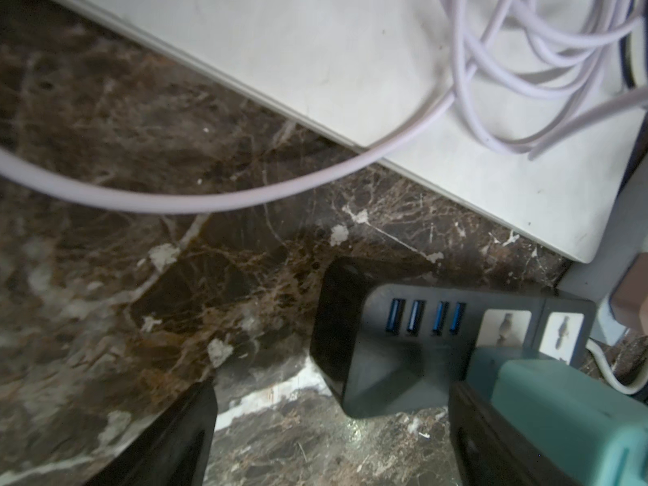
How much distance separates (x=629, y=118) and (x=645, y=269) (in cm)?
8.5

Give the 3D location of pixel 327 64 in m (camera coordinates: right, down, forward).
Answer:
(0.001, -0.053, 0.086)

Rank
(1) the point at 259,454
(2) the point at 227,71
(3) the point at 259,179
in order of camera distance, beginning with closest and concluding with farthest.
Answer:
(2) the point at 227,71 < (3) the point at 259,179 < (1) the point at 259,454

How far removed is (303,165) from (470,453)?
0.10 metres

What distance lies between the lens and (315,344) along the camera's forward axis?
0.11 metres

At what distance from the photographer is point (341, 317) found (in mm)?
98

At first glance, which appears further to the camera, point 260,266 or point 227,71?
point 260,266

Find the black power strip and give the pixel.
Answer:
(406, 349)

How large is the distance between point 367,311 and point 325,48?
79 millimetres

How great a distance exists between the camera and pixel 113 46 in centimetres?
7.6

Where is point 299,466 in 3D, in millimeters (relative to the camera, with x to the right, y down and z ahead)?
(-12, 98, 128)

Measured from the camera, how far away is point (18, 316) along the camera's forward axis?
0.08 metres

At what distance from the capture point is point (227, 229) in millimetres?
97

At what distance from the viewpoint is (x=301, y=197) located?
10.5 cm

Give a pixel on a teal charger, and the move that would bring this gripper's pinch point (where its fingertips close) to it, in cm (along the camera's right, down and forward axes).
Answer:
(565,403), offset (7.5, -0.2, -1.0)

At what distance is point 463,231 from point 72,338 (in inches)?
6.48

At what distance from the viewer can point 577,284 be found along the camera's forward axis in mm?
175

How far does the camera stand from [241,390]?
110 mm

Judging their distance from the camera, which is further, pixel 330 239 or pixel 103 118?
pixel 330 239
